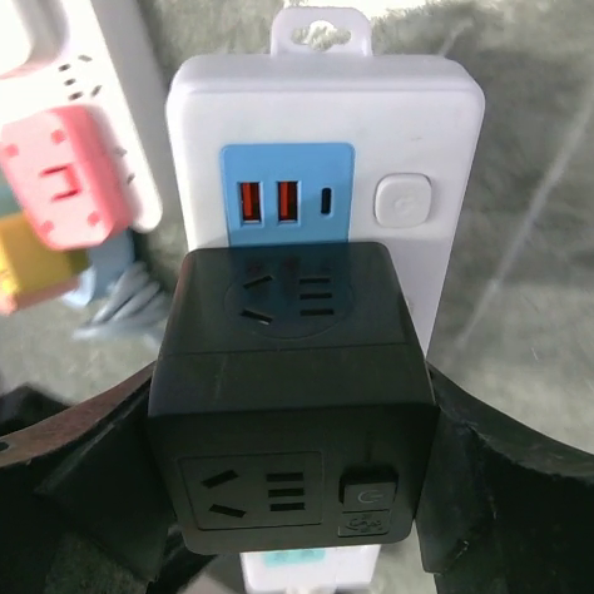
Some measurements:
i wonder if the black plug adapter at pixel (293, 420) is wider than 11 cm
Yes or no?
No.

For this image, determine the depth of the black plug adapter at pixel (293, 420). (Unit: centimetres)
~9.3 cm.

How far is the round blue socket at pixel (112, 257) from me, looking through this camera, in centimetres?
~29.8 cm.

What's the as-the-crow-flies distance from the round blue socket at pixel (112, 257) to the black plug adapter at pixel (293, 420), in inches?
~9.5 in.

